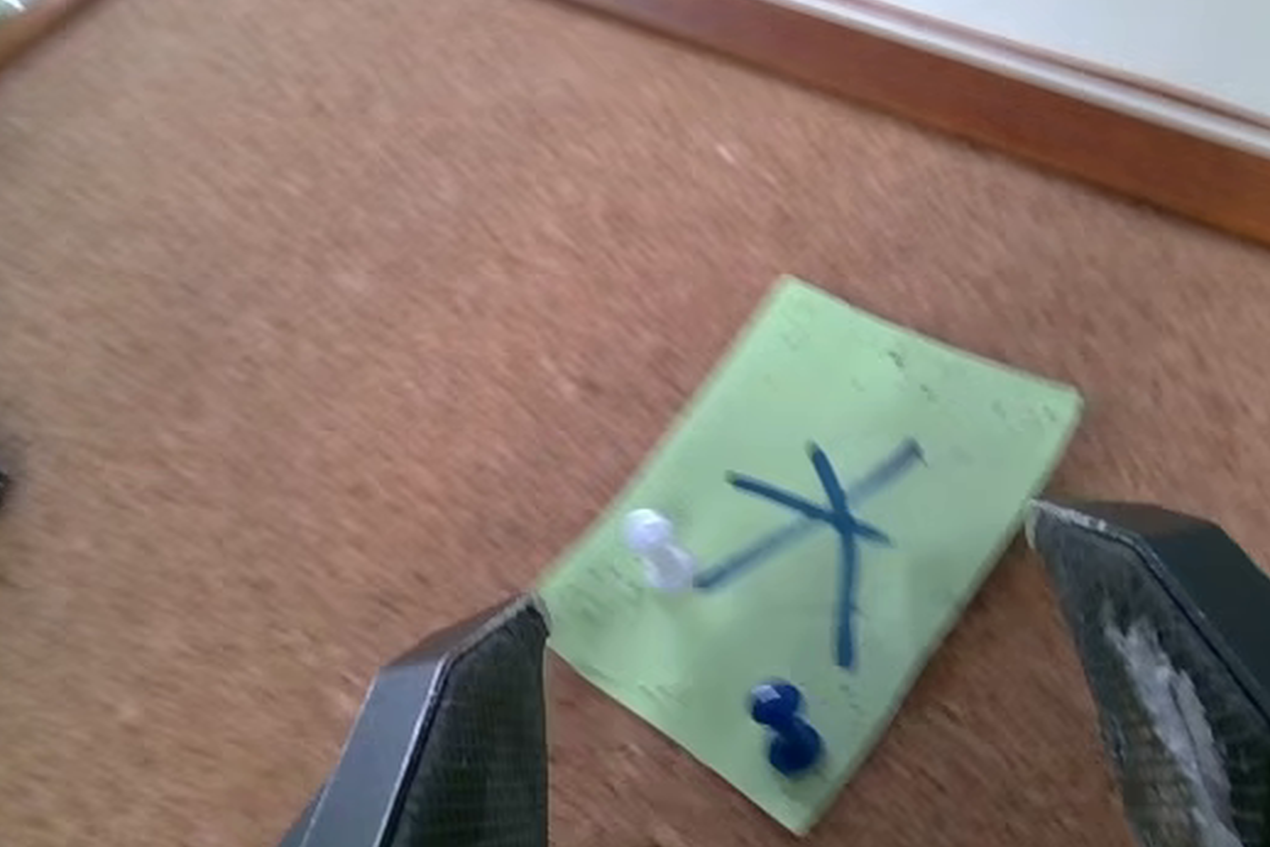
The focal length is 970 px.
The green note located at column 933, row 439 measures 5.8 cm across.
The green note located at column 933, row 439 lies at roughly 16.3 cm from the camera.
